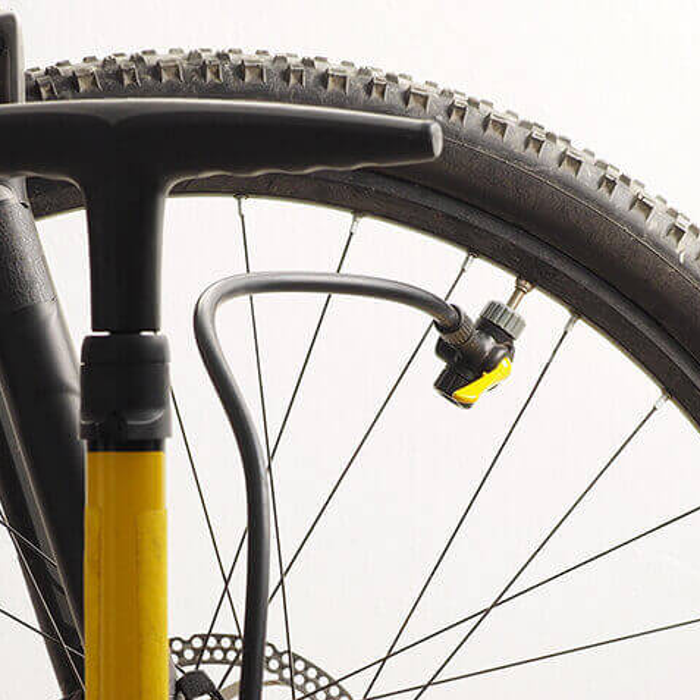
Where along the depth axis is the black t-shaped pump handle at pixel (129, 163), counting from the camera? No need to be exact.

About 67 centimeters.

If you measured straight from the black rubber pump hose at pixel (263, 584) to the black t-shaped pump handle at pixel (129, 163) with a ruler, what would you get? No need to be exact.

About 18 centimeters.

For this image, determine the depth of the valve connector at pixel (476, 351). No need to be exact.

About 98 centimeters.

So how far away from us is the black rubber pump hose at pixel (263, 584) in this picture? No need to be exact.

About 75 centimeters.

